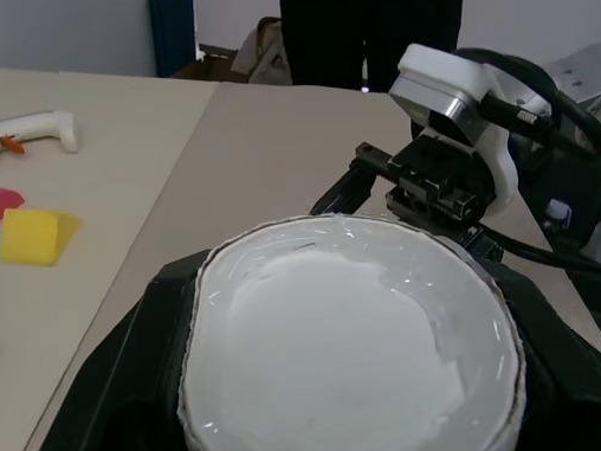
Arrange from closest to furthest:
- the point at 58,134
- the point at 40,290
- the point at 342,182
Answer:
the point at 342,182
the point at 40,290
the point at 58,134

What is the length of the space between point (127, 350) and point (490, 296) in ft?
0.171

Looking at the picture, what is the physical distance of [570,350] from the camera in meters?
0.062

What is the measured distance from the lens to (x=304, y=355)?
66mm

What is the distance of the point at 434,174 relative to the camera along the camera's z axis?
0.230 meters

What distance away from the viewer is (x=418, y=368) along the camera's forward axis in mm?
64

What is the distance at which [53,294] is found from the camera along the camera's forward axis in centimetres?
35.1

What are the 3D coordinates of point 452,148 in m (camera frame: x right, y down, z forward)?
(0.076, -0.039, 0.237)

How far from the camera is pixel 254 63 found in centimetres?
122.8

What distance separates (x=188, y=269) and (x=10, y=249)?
14.11 inches

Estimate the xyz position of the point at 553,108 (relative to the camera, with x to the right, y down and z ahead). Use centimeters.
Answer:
(11.4, -5.3, 21.3)

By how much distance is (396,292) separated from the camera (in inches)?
2.88

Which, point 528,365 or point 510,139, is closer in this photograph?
point 528,365

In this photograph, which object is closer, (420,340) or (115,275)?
(420,340)

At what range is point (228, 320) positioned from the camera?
68mm

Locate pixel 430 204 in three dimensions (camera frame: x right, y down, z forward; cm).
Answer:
(6.3, -1.0, 22.8)

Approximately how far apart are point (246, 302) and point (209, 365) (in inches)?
0.47

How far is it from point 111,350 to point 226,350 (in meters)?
0.016

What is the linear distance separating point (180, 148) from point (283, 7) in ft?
1.687

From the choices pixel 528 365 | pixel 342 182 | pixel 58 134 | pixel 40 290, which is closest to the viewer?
pixel 528 365

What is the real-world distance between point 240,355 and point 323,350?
0.039ft

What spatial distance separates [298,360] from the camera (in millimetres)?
65

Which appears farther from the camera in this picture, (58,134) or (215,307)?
(58,134)
